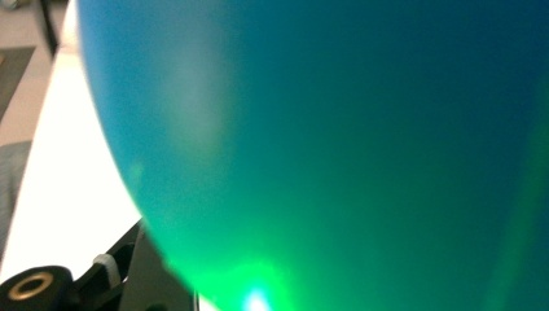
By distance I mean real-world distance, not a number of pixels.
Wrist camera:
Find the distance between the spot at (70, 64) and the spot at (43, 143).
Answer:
~126 mm.
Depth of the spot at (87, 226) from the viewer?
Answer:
~225 mm.
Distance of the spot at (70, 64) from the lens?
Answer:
~344 mm.
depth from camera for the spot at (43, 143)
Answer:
~272 mm.
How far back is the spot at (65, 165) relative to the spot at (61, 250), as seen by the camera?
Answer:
~45 mm.
